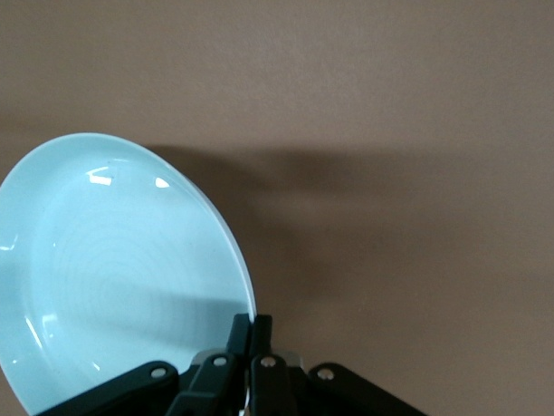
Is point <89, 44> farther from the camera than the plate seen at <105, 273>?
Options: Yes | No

Yes

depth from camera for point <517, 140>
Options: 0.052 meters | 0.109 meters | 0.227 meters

0.227 meters

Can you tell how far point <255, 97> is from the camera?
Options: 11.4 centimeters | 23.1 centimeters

23.1 centimeters

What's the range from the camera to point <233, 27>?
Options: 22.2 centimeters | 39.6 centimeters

22.2 centimeters

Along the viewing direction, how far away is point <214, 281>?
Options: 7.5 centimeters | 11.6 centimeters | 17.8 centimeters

17.8 centimeters

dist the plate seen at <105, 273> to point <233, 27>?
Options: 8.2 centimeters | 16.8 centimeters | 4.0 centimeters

16.8 centimeters

